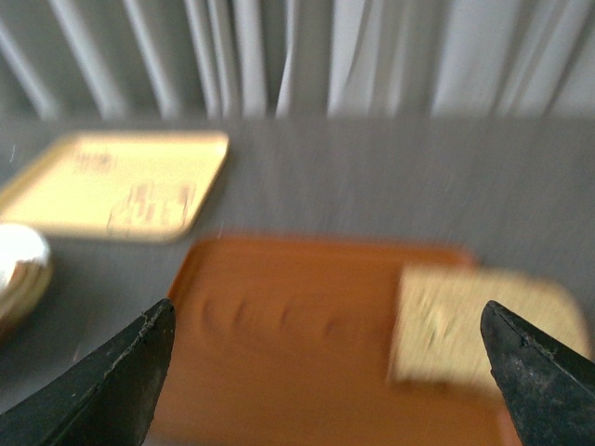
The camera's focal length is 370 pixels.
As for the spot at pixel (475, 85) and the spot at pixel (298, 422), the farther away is the spot at pixel (475, 85).
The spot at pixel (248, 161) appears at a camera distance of 631 mm.
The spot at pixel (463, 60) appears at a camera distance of 575 mm.
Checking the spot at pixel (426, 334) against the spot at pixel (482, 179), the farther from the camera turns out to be the spot at pixel (482, 179).
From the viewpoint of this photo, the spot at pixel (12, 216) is 541 mm away.
